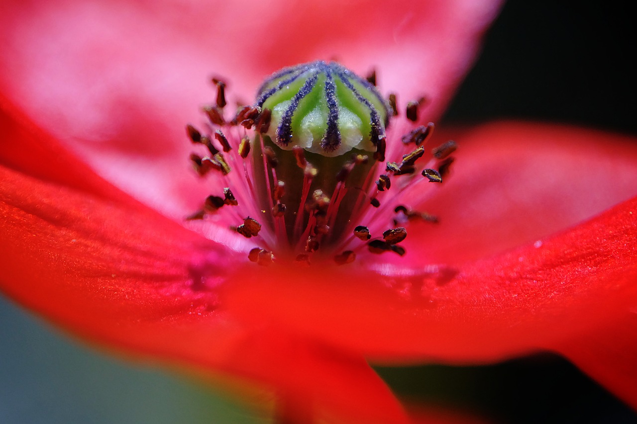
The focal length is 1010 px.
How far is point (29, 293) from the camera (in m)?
0.044
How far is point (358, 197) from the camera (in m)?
0.057
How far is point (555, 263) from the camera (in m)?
0.049
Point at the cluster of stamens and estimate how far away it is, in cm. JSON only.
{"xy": [316, 165], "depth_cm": 5.6}
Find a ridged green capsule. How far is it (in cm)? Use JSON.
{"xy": [323, 109], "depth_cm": 5.6}
